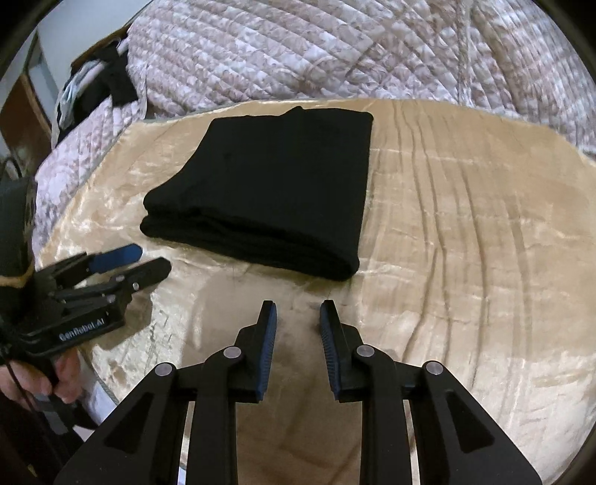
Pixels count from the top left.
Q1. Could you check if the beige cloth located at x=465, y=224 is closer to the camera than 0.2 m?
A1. Yes

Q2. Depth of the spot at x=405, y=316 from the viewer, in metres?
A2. The spot at x=405, y=316 sits about 0.111 m away.

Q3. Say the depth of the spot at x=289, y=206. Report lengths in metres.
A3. I'd estimate 0.137 m.

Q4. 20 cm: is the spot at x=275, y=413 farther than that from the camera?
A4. No

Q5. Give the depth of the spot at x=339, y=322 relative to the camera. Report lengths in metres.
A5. It's about 0.097 m away.

